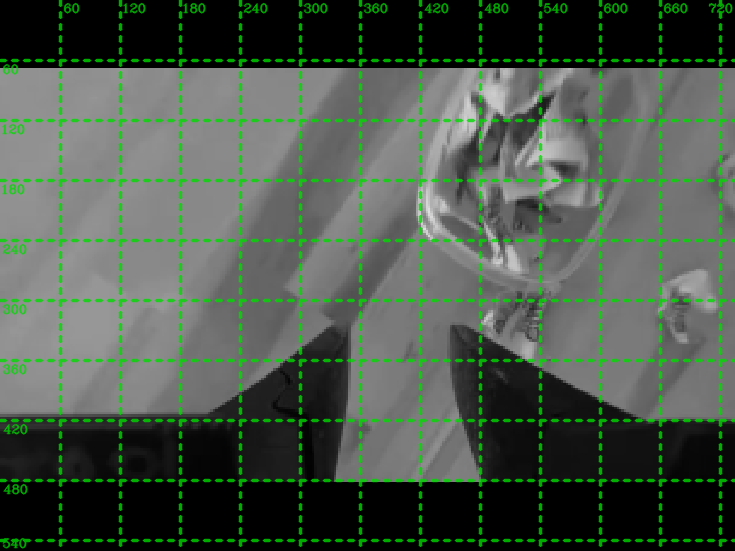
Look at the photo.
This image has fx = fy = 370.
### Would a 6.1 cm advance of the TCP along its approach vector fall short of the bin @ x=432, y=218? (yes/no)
yes

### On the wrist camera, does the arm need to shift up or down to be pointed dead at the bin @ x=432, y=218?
The gripper should go up.

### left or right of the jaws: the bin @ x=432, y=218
It's right for the bin @ x=432, y=218.

